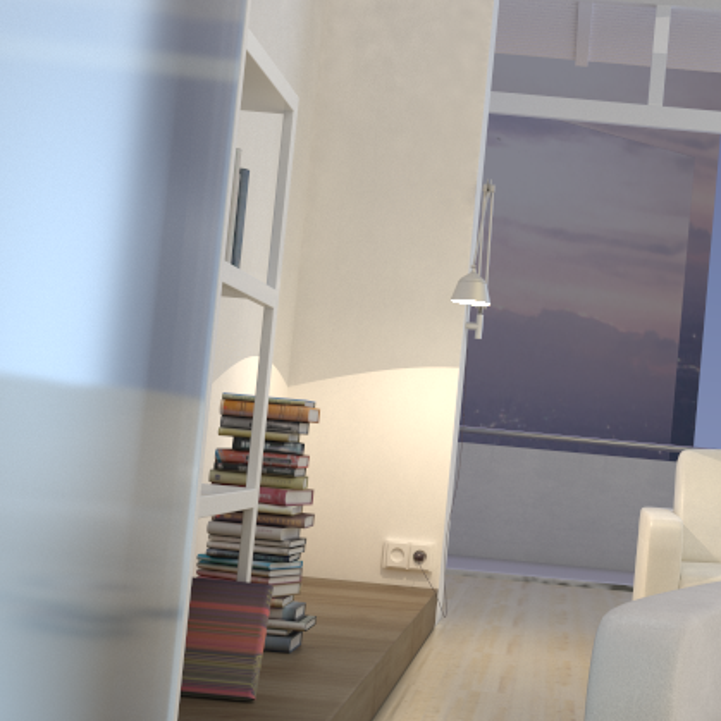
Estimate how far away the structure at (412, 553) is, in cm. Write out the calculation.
Opposite edges: (382, 554), (435, 557)
Physical size ~ 22.2 cm
Size in the image = sqrt((435 - 382)**2 + (557 - 554)**2) = 53 px
Focal length ~ 1530 px
Distance = focal length * physical size / size in the image = 1530 * 22.2 / 53 = 640.9 cm
